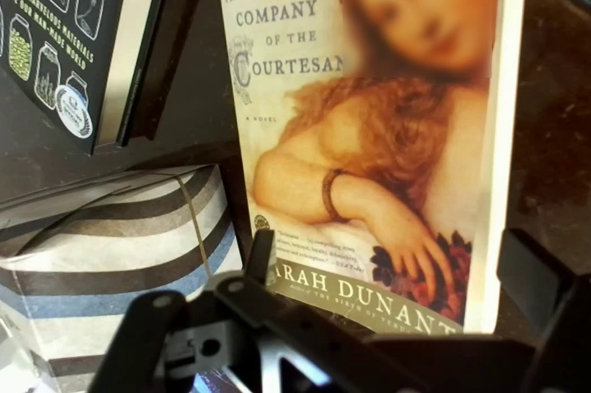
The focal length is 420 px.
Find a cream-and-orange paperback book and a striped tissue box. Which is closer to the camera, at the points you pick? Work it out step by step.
Cream-and-orange paperback book: at (374, 65), depth: about 16.9 cm
Striped tissue box: at (62, 252), depth: about 18.9 cm
Comparison: 16.9 < 18.9
Answer: cream-and-orange paperback book
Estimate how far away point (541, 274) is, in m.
0.130
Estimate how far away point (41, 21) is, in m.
0.283
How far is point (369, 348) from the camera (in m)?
0.083
